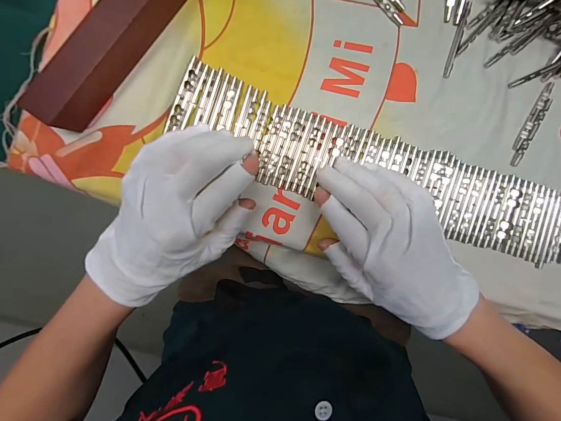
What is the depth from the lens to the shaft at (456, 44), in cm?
25.3
